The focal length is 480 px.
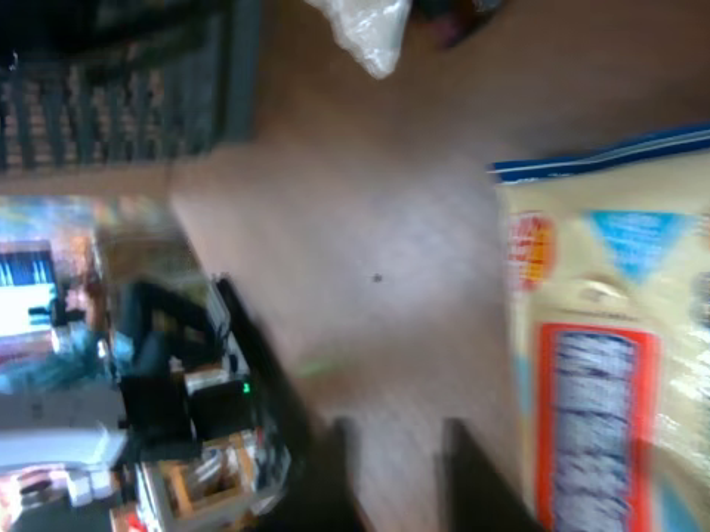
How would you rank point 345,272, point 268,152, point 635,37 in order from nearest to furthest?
point 635,37 → point 345,272 → point 268,152

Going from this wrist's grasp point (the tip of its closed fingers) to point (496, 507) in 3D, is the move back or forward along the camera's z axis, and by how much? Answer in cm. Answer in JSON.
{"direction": "back", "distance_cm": 3.6}

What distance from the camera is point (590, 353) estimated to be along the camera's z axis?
210 millimetres

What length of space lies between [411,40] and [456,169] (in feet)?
0.292

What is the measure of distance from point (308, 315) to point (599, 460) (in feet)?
0.996

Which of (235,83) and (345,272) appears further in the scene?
(235,83)

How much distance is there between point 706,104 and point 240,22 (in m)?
0.431

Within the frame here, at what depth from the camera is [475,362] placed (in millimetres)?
277

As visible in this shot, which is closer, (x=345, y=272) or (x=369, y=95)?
(x=369, y=95)

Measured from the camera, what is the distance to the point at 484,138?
0.250 metres

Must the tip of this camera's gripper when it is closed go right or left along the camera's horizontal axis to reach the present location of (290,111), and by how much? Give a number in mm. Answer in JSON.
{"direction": "left", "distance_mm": 66}

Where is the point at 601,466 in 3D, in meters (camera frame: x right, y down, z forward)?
(0.114, 0.093, 0.212)

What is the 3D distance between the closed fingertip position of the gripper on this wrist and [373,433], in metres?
0.311

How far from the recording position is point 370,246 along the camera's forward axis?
0.360m

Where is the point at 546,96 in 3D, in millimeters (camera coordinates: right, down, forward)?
(89, -79, 215)

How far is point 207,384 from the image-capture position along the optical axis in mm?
521

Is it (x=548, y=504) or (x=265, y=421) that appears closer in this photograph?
(x=548, y=504)

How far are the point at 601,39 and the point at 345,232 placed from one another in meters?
0.237

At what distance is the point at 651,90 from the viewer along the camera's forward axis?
0.174m

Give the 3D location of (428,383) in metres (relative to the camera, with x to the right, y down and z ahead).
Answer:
(0.050, 0.079, 0.318)

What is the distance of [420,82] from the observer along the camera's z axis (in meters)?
0.289

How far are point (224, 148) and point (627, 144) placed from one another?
1.735 feet

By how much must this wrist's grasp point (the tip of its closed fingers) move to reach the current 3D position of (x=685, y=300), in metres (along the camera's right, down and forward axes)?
(0.118, -0.021, 0.078)

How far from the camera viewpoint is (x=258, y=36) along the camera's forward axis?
49.1cm

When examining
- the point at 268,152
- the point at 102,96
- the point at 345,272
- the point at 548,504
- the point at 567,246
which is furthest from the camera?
the point at 268,152

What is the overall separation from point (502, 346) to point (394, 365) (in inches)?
4.39

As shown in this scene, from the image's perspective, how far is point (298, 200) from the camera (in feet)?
1.503
